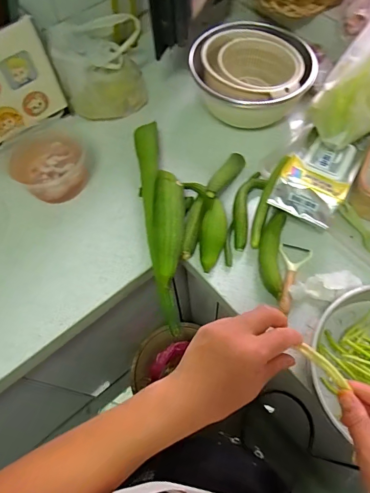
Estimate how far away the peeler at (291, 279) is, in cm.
63.4
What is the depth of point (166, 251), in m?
0.623
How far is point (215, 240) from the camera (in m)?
0.643
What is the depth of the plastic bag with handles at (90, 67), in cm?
79.5
